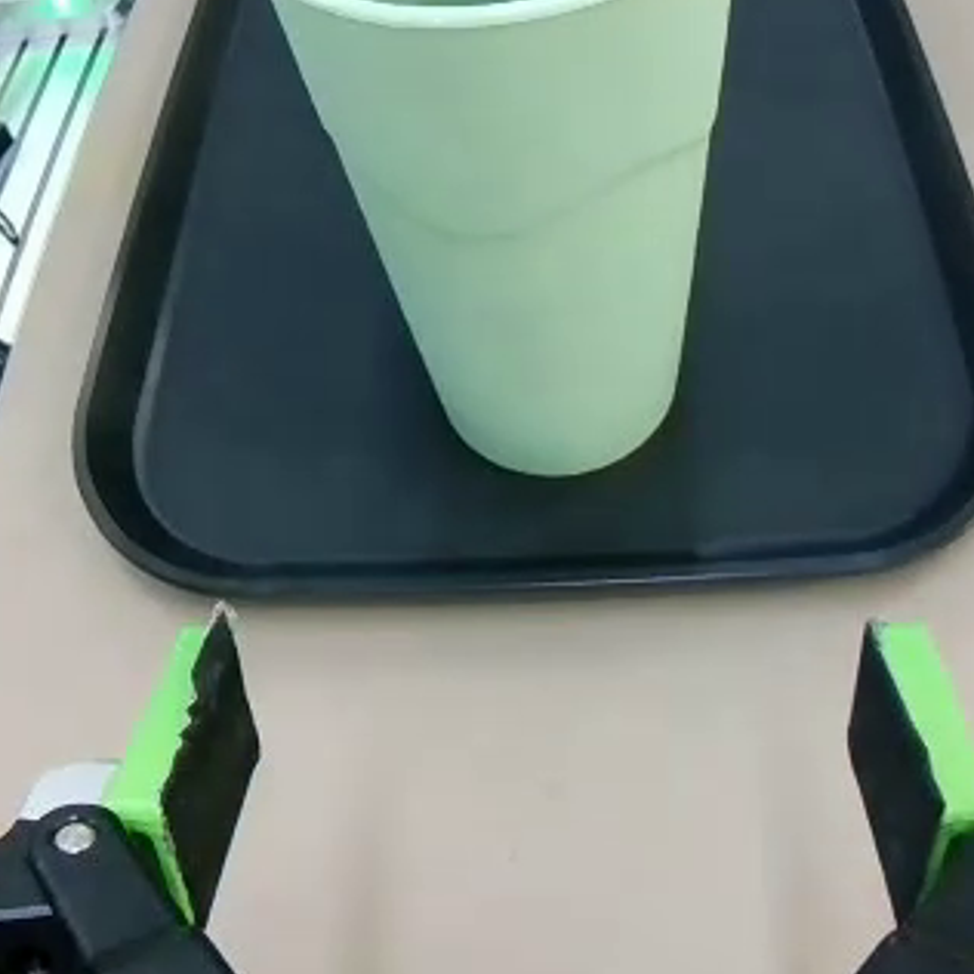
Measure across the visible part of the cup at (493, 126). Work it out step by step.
Physical span ≈ 7.6 cm
Opposite edges: (351, 187), (725, 28)
Span in the image = √((725 − 351)² + (187 − 28)²) = 406 px
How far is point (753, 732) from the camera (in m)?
0.25
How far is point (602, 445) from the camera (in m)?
0.28
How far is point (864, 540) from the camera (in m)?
0.27
